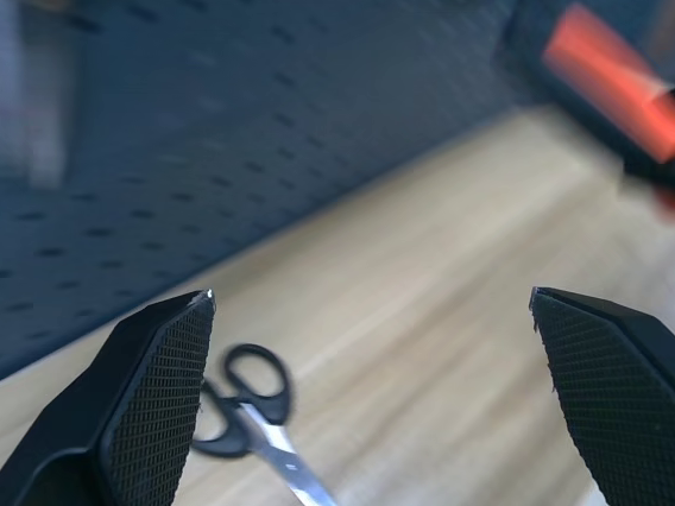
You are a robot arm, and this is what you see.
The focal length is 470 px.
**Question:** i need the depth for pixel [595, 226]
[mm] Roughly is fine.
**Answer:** Around 357 millimeters.

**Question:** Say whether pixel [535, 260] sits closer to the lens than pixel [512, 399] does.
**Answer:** No

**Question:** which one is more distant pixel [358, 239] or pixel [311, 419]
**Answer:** Pixel [358, 239] is farther.

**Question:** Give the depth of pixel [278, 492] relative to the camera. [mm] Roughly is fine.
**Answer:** The camera is 212 millimeters from pixel [278, 492].

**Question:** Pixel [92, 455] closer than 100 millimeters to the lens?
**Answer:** Yes

